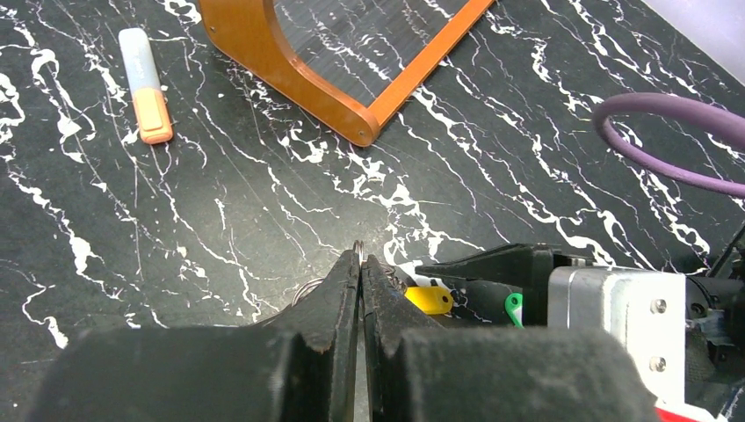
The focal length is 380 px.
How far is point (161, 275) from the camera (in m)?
0.274
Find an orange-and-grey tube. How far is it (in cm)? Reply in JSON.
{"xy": [151, 112], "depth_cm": 30.4}
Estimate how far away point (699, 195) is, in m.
0.403
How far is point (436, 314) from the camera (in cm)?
29.9
